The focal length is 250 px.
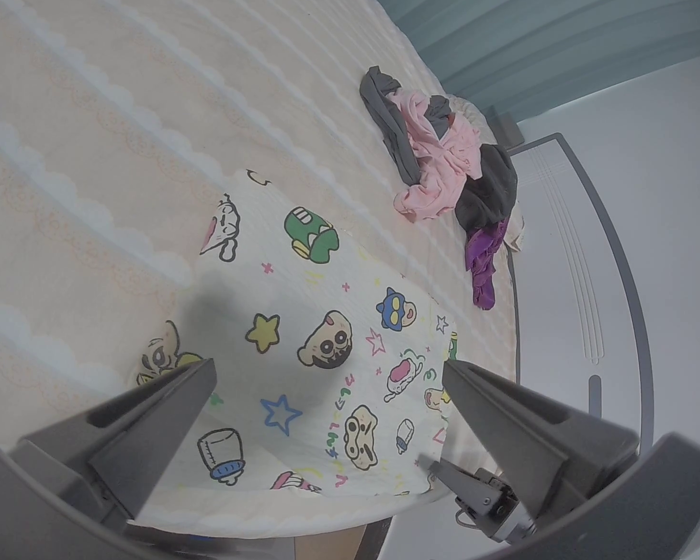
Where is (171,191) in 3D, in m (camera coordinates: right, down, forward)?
(-0.115, -0.054, 0.129)

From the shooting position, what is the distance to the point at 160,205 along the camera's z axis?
0.12 meters

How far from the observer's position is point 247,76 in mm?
180

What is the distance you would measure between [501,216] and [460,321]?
0.23 m

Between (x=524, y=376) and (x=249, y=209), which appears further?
(x=524, y=376)

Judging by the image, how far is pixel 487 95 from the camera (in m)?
1.19

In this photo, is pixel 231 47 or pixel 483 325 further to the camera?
pixel 483 325

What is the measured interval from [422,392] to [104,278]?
0.942 feet

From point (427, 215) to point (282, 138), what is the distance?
23.5 cm

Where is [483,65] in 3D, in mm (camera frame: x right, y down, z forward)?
(799, -1172, 1006)

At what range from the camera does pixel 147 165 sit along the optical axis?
0.385 ft

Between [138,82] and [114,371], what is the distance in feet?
0.64

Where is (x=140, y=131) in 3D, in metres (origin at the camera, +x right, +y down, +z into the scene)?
(-0.140, -0.096, 0.113)

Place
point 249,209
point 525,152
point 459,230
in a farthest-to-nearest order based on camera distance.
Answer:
1. point 525,152
2. point 459,230
3. point 249,209

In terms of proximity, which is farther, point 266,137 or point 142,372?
point 266,137

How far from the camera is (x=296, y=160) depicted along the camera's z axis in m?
0.21

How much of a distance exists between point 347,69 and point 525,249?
954mm

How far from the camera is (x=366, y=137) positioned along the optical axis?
0.32m

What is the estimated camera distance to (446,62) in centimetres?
102.8

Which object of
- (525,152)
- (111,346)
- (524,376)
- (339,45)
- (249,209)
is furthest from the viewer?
(525,152)

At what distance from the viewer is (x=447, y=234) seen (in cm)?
47.4

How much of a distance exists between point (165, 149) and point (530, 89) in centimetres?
186.7

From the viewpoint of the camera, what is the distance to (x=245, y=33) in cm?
18.0
